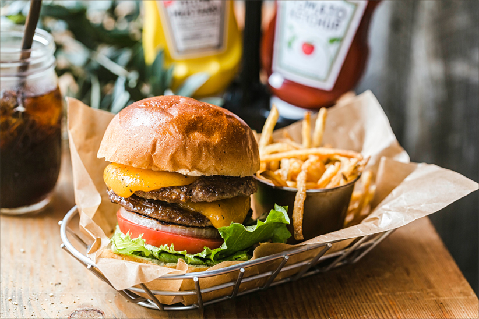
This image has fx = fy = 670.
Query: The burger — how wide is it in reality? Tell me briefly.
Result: My estimate is 0.126m.
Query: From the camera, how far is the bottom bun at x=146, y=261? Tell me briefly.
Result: I'd estimate 0.440m.
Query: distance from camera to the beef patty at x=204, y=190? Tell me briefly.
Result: It's 0.434m away.
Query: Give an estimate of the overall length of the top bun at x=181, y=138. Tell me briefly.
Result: I make the top bun at x=181, y=138 about 0.099m.
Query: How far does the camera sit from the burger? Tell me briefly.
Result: Maybe 0.437m.
